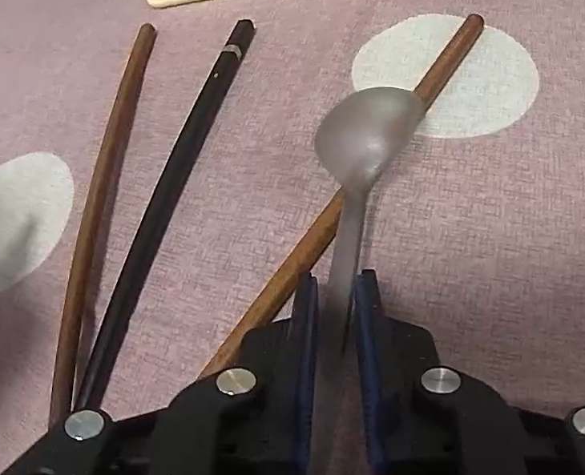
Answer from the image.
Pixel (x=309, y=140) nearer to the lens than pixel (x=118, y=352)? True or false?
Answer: false
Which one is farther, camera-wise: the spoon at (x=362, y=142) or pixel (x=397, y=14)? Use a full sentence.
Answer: Checking the spoon at (x=362, y=142) against pixel (x=397, y=14), the farther from the camera turns out to be pixel (x=397, y=14).
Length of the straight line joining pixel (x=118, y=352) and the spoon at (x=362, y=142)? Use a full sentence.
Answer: The actual distance between pixel (x=118, y=352) and the spoon at (x=362, y=142) is close to 9.8 cm.
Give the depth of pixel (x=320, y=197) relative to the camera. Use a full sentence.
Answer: From where the picture was taken, pixel (x=320, y=197) is about 15.3 cm away.
